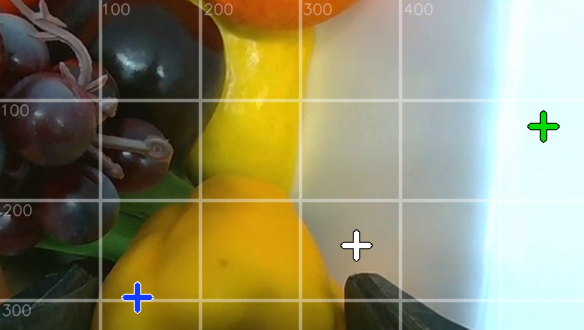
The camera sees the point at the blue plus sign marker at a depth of 11.7 cm.
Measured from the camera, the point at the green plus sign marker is 33.0 cm away.
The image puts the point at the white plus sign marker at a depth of 19.1 cm.
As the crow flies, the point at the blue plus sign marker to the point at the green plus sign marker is 27.9 cm.
